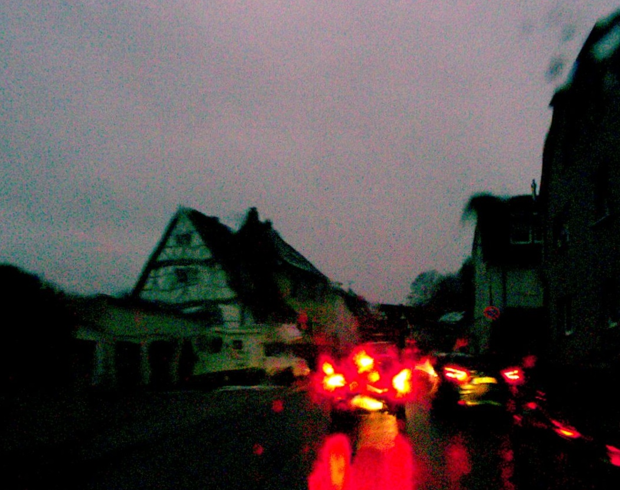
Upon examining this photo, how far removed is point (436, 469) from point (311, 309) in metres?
40.6

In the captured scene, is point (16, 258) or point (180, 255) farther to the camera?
point (180, 255)

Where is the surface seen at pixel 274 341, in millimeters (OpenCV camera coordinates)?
(-1861, 4958, 29070)

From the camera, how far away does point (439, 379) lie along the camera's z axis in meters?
12.8

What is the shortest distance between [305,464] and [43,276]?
5.31m

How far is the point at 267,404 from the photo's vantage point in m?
16.1

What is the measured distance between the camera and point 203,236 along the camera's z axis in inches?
1463

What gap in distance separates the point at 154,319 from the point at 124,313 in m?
2.58

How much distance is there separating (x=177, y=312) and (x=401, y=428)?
20.9m

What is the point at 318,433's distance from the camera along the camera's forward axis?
11.0 m

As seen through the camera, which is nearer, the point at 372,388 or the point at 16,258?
the point at 16,258

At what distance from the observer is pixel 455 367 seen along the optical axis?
12.9 meters

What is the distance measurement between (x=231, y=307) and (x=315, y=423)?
25.1 metres

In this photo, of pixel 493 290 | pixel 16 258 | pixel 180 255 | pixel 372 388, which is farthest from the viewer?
pixel 180 255

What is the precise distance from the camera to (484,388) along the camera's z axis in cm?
1257

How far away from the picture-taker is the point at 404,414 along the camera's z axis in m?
11.3

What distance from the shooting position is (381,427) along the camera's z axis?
11244 millimetres

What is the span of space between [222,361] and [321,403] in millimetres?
18858

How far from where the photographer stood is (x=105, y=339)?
23.3m

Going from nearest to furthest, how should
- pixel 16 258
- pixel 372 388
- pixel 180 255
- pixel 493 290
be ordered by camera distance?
pixel 16 258
pixel 372 388
pixel 493 290
pixel 180 255

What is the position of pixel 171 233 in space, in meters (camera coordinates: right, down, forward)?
(-8.86, -0.48, 37.97)

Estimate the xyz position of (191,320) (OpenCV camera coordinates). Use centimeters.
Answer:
(-653, 419, 3166)
